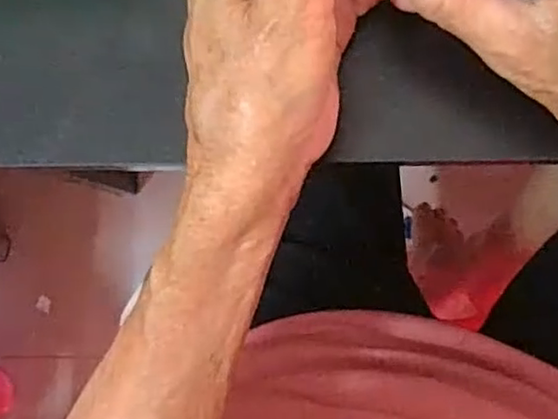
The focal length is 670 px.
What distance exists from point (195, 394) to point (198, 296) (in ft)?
0.149

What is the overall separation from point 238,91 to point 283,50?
19 mm

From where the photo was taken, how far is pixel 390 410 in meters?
0.356

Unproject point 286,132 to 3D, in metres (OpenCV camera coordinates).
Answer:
(0.003, -0.025, 0.213)

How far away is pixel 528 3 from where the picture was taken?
0.675ft

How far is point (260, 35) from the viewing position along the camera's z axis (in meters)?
0.202

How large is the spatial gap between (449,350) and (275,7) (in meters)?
0.282

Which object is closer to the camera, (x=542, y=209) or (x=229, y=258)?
(x=229, y=258)

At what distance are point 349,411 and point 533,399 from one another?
109mm

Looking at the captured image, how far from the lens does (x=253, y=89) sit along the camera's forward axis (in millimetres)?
206

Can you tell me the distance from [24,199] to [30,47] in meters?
0.405

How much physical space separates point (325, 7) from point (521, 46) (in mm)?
65

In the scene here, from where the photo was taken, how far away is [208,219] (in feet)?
0.740

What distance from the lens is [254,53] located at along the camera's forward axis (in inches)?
8.02

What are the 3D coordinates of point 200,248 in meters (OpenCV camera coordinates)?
(-0.026, 0.013, 0.232)

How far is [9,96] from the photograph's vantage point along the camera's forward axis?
721 millimetres

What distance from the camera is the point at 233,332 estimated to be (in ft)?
0.864

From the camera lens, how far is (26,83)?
0.727m

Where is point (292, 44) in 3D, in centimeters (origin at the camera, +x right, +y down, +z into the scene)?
(0.5, -5.1, 20.2)
